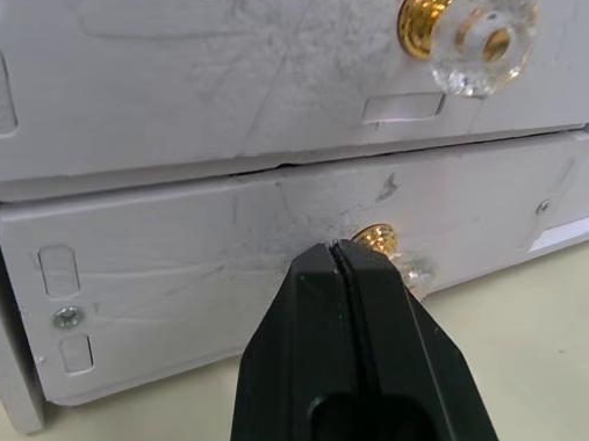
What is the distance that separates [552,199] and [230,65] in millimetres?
113

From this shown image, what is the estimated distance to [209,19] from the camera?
0.195 ft

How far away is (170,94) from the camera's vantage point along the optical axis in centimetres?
6.3

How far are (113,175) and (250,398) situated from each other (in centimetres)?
4.0

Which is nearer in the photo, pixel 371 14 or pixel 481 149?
pixel 371 14

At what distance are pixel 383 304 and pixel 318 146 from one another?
0.030 m

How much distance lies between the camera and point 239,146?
0.074 m

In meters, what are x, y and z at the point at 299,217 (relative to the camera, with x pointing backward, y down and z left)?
(-0.091, -0.001, -0.001)

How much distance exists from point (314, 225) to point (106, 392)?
0.060 m

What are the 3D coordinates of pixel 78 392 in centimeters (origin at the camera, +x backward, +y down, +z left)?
(-9.4, 3.6, 4.5)

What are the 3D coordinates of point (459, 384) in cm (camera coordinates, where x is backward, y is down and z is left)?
(-6.1, 2.2, -2.2)

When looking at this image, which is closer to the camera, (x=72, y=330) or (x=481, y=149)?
(x=72, y=330)

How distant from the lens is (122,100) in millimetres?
61

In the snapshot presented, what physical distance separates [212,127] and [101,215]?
23mm

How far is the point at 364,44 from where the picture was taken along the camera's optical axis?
0.074m

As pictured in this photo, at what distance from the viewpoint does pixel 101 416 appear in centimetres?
10.7

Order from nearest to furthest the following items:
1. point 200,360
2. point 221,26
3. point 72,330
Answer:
1. point 221,26
2. point 72,330
3. point 200,360

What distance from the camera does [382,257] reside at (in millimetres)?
90

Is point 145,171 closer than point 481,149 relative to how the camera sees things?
Yes

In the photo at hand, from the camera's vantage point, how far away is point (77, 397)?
9.9 cm

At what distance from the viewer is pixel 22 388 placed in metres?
0.088

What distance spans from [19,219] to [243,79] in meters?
0.040

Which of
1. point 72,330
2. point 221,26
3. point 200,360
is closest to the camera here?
point 221,26
